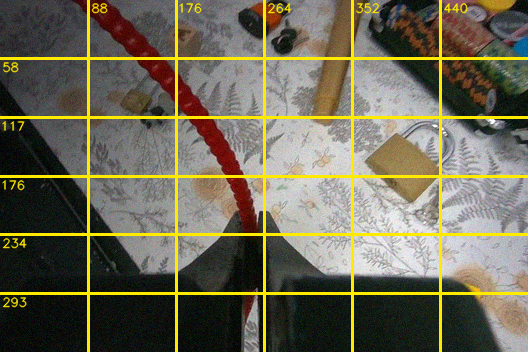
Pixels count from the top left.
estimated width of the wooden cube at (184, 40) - 4.1cm.
